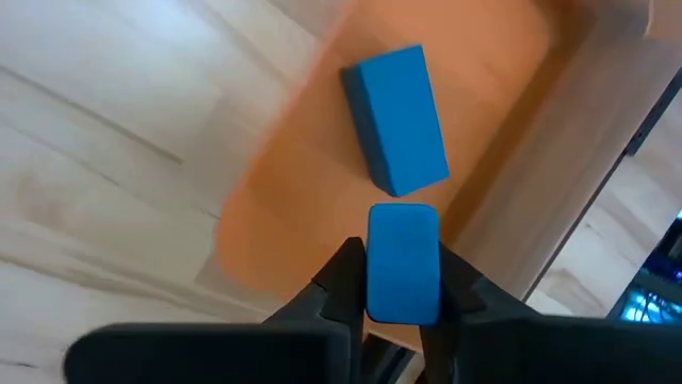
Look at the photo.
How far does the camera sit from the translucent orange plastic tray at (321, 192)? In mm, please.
about 175 millimetres
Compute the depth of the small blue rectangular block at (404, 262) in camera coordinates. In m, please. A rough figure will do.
about 0.07 metres
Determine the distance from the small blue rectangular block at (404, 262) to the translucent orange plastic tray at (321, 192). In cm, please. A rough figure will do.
about 11 centimetres
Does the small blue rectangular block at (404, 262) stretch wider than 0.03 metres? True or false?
false
